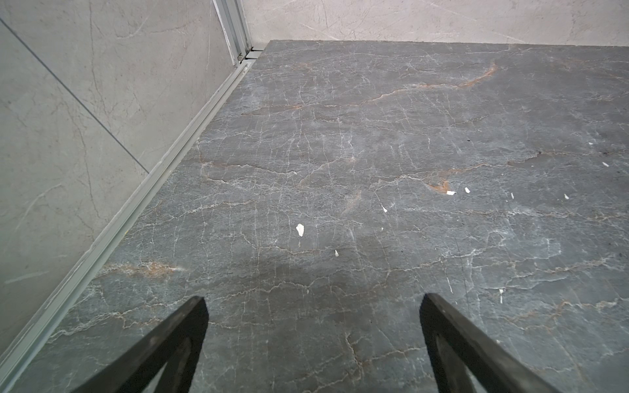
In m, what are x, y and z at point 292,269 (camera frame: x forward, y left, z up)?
(0.160, 0.016, -0.055)

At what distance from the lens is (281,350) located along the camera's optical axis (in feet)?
0.435

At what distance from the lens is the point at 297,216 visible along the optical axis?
184 mm

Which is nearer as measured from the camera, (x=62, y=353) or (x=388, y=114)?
(x=62, y=353)

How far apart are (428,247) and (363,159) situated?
91mm

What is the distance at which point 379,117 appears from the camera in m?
0.246

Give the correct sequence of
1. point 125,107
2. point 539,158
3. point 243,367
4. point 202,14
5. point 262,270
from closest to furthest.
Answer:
point 243,367
point 262,270
point 539,158
point 125,107
point 202,14

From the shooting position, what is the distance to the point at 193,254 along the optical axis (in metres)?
0.173

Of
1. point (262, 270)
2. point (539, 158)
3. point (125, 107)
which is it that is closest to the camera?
point (262, 270)

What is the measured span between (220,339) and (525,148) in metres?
0.291

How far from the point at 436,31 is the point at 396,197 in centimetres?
30.5

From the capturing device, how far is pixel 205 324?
94 mm

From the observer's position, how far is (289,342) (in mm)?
135

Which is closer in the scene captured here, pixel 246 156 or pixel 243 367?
pixel 243 367

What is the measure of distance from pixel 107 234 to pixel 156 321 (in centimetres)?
16.7

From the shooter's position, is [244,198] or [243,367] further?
[244,198]

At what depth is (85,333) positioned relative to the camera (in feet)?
0.484

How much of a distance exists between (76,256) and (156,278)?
146 millimetres

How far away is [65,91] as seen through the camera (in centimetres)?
20.5

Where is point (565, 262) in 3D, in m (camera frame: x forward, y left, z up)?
(0.147, -0.168, -0.048)

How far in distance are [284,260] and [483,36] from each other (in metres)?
0.417

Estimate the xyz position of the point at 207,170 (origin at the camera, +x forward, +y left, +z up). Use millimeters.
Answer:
(223, 108, 16)

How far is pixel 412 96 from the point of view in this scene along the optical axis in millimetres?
263
